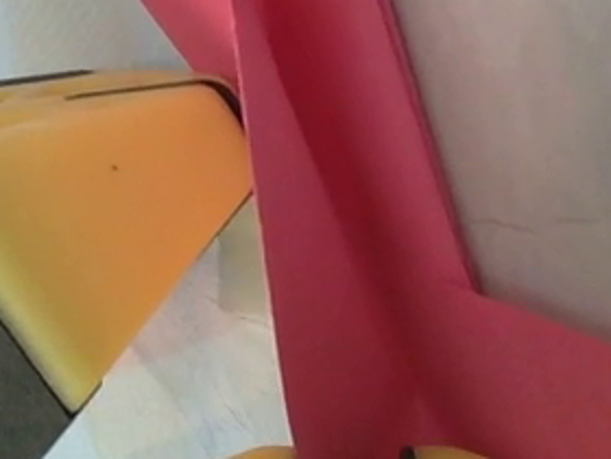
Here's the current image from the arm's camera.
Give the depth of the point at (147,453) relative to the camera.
24.0 cm
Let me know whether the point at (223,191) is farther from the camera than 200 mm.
nope
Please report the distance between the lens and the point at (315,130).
9.4 cm
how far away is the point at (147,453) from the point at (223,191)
14.8 cm
